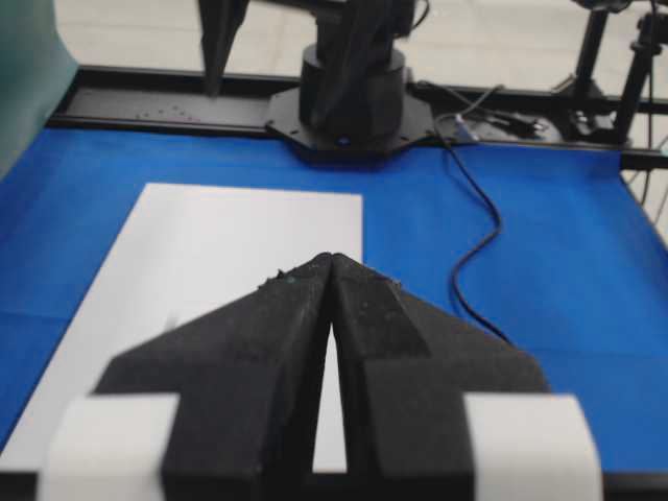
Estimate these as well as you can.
### From the camera, how far is point 438,190 in cm? Return JSON.
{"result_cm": 70.8}

### Which object has the greater depth, point 122,305 or point 529,135? Return JSON.
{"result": "point 529,135"}

### Which one is closer up, point 144,232 or point 565,130? Return JSON.
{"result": "point 144,232"}

### Check whether the distance from the camera to point 484,96 is below 200 cm. Return JSON.
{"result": true}

